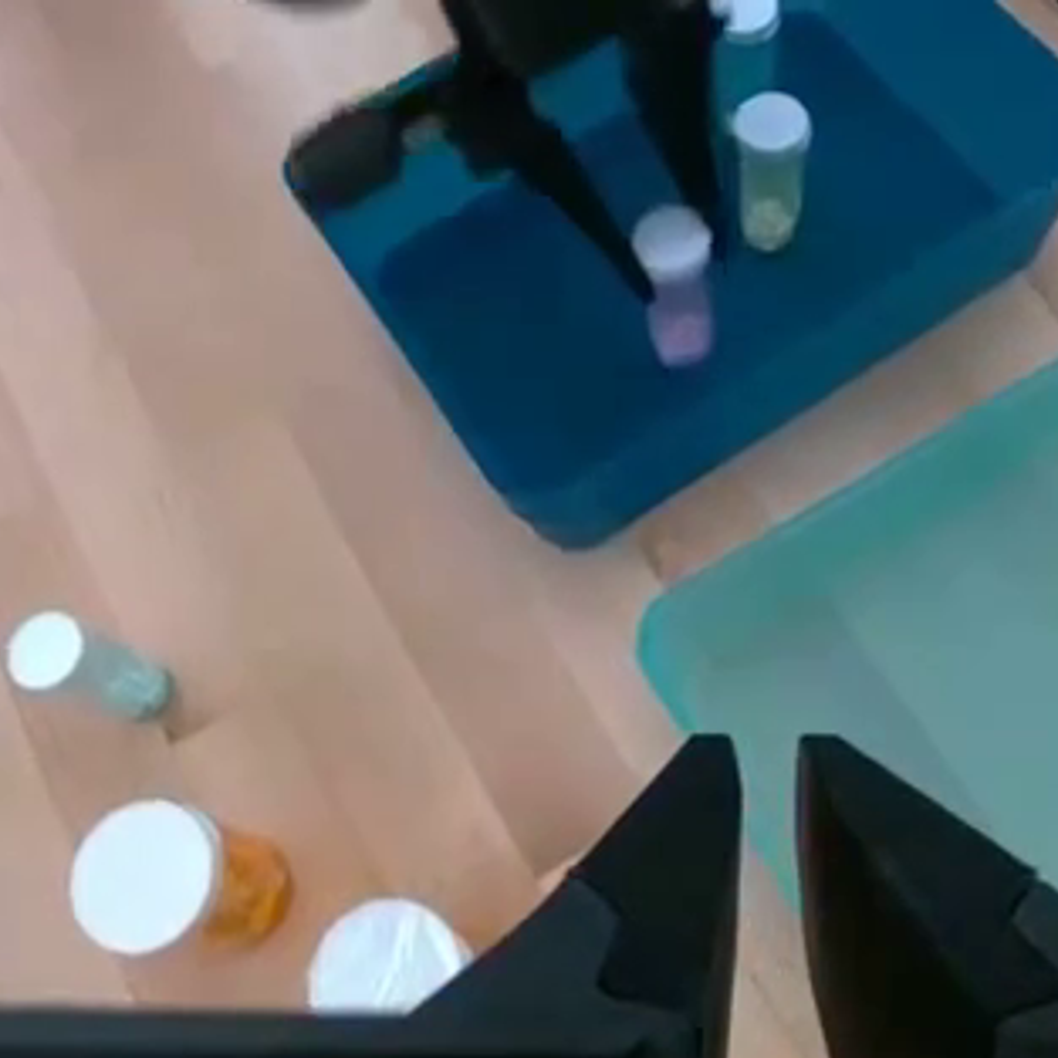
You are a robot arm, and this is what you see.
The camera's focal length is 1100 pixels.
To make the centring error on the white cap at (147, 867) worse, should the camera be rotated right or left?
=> right
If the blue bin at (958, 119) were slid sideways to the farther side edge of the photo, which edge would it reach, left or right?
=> left
